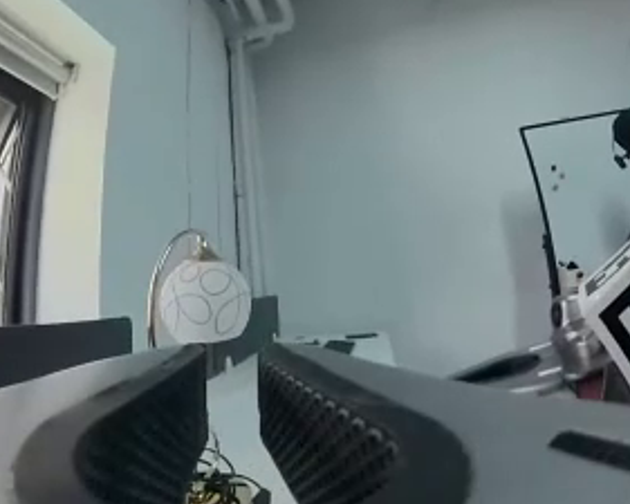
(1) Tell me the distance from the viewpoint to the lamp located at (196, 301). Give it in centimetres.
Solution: Roughly 43 cm from the viewpoint.
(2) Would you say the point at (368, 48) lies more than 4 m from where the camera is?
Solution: No
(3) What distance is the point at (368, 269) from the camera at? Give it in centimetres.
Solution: Its depth is about 208 cm.
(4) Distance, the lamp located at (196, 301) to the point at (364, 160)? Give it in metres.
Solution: I'd say 1.85 m.
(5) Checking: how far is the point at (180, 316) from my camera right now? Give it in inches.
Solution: It's about 17 in away.
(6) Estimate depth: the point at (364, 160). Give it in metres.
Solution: Roughly 2.10 m.
